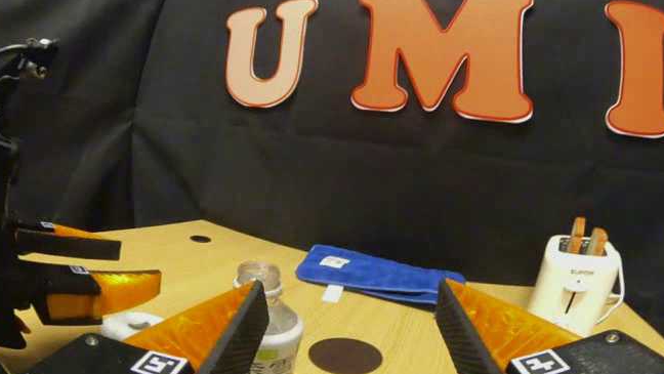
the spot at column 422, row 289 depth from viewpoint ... 0.548 m
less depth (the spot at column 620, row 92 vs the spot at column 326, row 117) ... the spot at column 620, row 92
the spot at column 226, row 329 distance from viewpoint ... 0.110 m
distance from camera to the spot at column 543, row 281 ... 0.388 m
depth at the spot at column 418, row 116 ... 0.606 m
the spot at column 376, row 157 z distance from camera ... 0.659 m
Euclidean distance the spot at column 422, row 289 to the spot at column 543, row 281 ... 0.218 m
